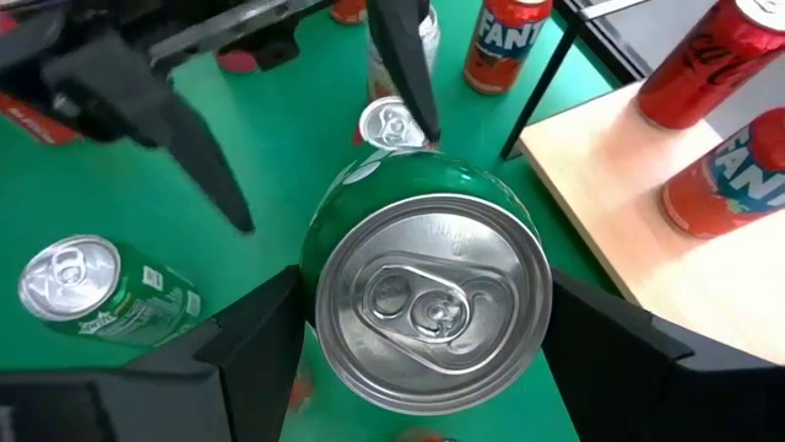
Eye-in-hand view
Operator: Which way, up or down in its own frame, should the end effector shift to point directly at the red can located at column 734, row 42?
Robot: up
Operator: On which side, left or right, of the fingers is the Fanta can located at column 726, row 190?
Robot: right
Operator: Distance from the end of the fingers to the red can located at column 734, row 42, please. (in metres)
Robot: 0.367m
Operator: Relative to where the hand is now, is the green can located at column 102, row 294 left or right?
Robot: left
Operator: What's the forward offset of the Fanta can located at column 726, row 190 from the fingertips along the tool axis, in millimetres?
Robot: 196mm
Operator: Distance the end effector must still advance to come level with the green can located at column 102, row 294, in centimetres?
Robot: 10.9cm
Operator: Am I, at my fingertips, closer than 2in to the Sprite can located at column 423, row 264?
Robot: yes
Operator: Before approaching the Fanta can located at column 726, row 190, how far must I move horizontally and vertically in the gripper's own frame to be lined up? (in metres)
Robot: right by 0.247m; down by 0.031m
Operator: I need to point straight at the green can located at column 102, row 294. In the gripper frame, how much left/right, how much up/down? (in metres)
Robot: left by 0.182m; down by 0.069m
